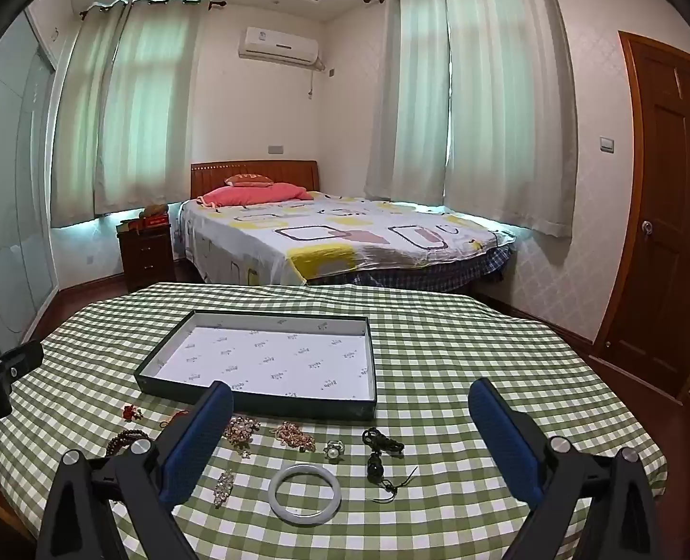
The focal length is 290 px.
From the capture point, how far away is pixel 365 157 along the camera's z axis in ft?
8.178

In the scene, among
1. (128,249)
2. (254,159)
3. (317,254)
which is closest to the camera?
(317,254)

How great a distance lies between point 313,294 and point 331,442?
46.6 centimetres

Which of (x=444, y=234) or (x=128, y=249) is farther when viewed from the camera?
(x=128, y=249)

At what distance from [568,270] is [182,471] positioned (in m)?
1.842

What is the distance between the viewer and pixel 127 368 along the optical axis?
1.210 ft

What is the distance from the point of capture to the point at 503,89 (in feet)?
4.264

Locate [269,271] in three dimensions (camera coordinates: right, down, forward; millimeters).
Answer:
(-223, -28, 842)

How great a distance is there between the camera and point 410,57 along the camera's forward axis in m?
1.724

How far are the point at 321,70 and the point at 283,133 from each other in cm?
91.8

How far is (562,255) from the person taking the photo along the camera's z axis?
4.420ft

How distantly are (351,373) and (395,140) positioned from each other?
6.823ft

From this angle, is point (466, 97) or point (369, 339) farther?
point (466, 97)

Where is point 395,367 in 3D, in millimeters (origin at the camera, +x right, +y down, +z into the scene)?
(76, 131, 426)

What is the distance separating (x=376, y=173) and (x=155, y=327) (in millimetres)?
2149

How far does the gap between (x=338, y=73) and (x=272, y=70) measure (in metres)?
0.688

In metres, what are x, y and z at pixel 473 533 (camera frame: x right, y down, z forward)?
(0.116, 0.223, 0.167)

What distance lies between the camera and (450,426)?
307 mm

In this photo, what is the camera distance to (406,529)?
7.12 inches

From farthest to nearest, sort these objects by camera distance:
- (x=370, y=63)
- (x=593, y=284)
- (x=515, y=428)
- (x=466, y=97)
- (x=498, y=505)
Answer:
(x=370, y=63) → (x=466, y=97) → (x=593, y=284) → (x=498, y=505) → (x=515, y=428)

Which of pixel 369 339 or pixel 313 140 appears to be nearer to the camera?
pixel 369 339

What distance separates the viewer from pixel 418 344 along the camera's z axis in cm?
49.0

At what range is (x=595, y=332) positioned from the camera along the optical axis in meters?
1.213
